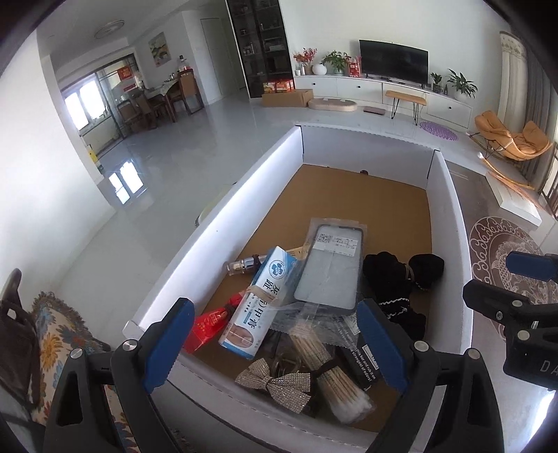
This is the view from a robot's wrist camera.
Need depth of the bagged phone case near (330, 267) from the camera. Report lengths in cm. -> I'd say 25.1cm.
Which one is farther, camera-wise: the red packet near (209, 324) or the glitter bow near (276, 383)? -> The red packet is farther.
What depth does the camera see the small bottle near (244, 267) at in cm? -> Its depth is about 31.6cm.
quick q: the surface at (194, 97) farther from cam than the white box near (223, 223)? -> yep
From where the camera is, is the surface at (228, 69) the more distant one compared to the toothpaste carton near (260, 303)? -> yep
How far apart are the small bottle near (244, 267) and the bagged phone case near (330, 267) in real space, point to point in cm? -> Around 12.9cm, point to point.
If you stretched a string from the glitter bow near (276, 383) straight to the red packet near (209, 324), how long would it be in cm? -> 10.6cm
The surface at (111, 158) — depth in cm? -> About 296.8cm.
